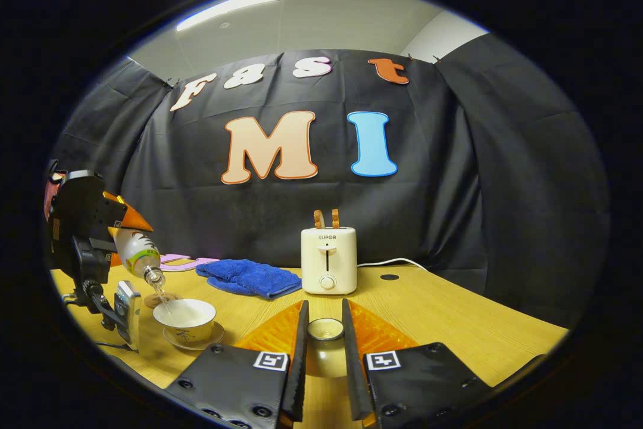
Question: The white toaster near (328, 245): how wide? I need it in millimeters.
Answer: 130 mm.

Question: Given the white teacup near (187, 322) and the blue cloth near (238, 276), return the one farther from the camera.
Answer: The blue cloth.

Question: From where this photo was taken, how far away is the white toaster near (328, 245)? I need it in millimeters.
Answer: 422 mm.

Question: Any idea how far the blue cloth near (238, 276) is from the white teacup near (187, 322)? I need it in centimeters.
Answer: 33.1 cm.

